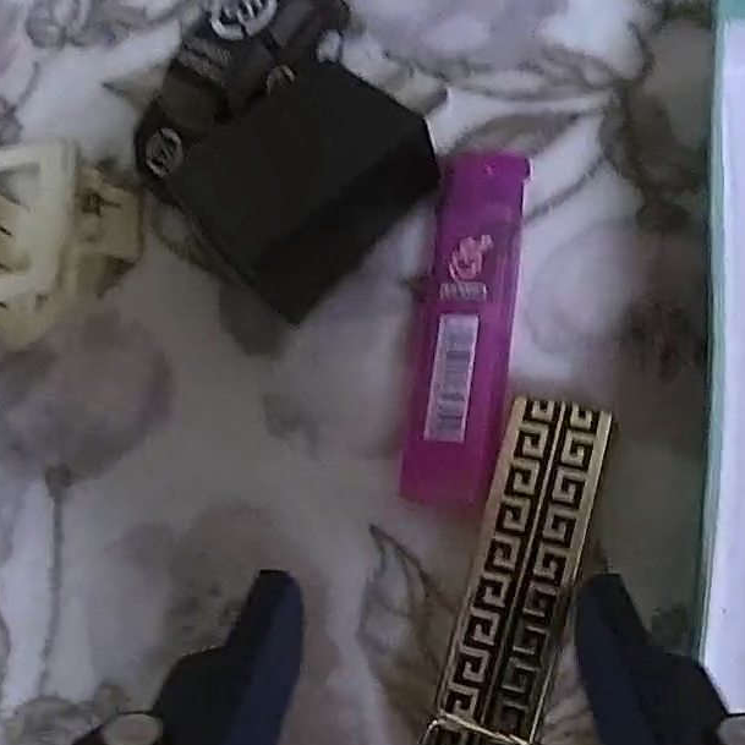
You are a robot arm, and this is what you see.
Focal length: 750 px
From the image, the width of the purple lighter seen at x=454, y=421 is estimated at 2 cm.
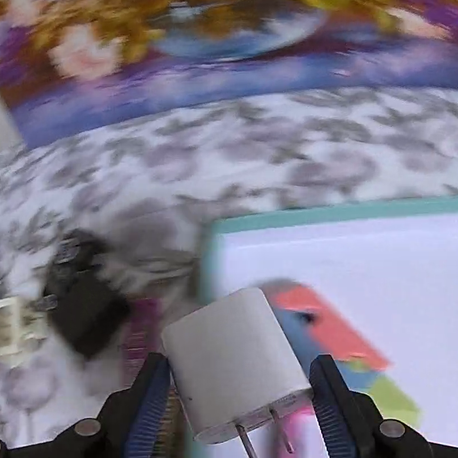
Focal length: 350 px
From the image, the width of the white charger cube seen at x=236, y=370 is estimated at 4 cm.
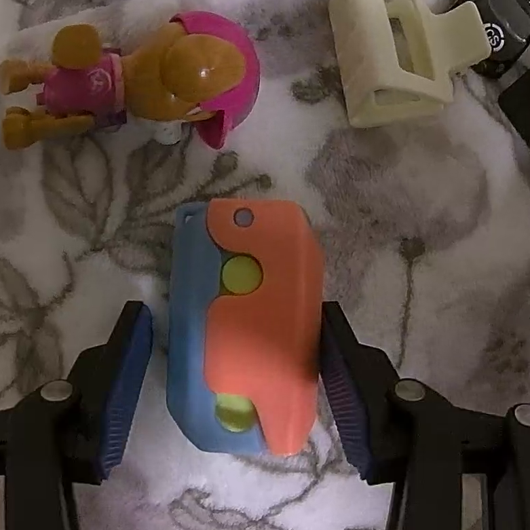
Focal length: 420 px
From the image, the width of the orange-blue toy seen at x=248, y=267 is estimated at 4 cm.
